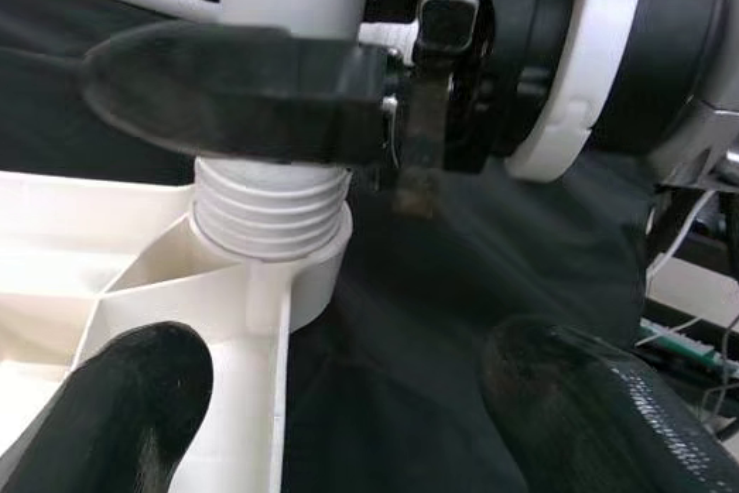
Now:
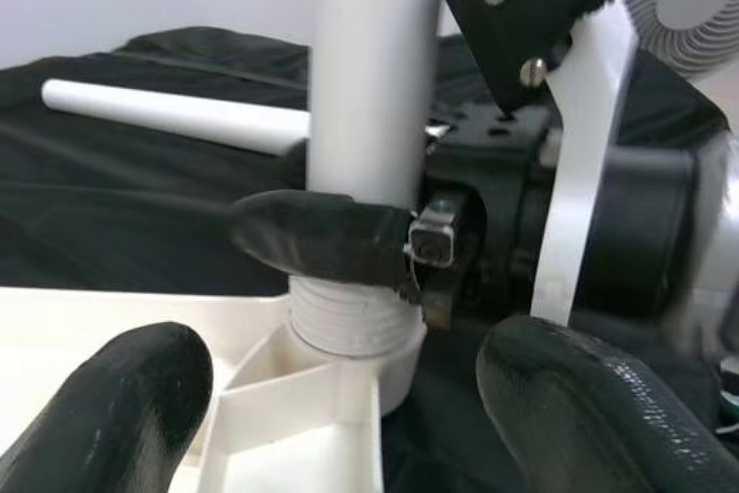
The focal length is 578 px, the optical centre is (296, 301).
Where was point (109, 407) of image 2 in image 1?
on the gripper
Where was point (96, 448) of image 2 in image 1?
on the gripper
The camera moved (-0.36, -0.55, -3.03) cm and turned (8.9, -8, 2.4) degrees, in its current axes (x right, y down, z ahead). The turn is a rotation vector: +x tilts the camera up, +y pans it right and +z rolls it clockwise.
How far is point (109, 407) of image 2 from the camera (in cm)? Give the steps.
Match in image 1: it moves with the camera, so can't triangulate
Depth by eye: about 6.7 cm
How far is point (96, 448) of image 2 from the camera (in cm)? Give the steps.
Match in image 1: it moves with the camera, so can't triangulate
Depth by eye: about 6.2 cm
